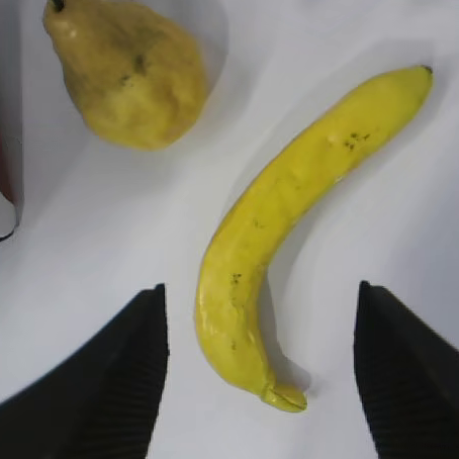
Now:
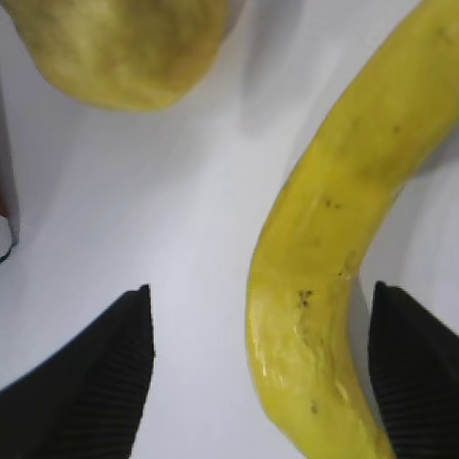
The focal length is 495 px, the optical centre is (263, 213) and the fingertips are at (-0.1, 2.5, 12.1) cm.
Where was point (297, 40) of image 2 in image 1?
[245, 119]
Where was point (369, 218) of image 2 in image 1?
[278, 235]
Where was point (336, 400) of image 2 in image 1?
[247, 342]
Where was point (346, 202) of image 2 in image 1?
[266, 224]
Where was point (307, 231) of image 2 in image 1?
[242, 238]
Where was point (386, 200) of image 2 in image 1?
[289, 226]
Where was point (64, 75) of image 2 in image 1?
[101, 125]
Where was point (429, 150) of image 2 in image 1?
[314, 201]
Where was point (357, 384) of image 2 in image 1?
[257, 336]
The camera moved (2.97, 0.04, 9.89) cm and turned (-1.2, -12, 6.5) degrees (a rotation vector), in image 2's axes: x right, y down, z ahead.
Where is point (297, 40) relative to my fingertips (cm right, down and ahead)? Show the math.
Match in image 1: (245, 119)
Lens distortion: small
Corrected for the turn = (245, 119) rotated by (1.2, 12, -6.5) degrees = (338, 104)
Shift in y = 104 − 40 = 64 px
Pixels from centre = 104 − 213 = -109 px
Depth = (focal length × move down − pixels from centre × move ahead) ÷ shift = (495 × 0.04 − (-109) × 9.89) ÷ 64 = (19.8 − (-1078.01)) ÷ 64 = 1097.81 ÷ 64 = 17.2 cm
Right of the camera = (x − centre x) × depth ÷ focal length = (297 − 263) × 17.2 ÷ 495 = 1.2 cm
Down from the camera = (y − centre y) × depth ÷ focal length = (40 − 213) × 17.2 ÷ 495 = -6.0 cm
From the fingertips = (right, down, depth) − fingertips = (1.2, -6.0, 17.2) − (-0.1, 2.5, 12.1) = (1.3, -8.5, 5.1) cm
Between the fingers? no
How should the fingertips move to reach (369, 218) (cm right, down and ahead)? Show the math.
Match in image 1: (278, 235)
Lens distortion: small
Corrected for the turn = (278, 235) rotated by (1.2, 12, -6.5) degrees = (386, 217)
Shift in x = 386 − 369 = 17 px
Pixels from centre = 386 − 263 = 123 px
Depth = (focal length × move right − pixels from centre × move ahead) ÷ shift = (495 × 2.97 − 123 × 9.89) ÷ 17 = (1470.15 − 1216.47) ÷ 17 = 253.68 ÷ 17 = 14.9 cm
Right of the camera = (x − centre x) × depth ÷ focal length = (369 − 263) × 14.9 ÷ 495 = 3.2 cm
Down from the camera = (y − centre y) × depth ÷ focal length = (218 − 213) × 14.9 ÷ 495 = 0.2 cm
From the fingertips = (right, down, depth) − fingertips = (3.2, 0.2, 14.9) − (-0.1, 2.5, 12.1) = (3.3, -2.3, 2.8) cm
Between the fingers? no
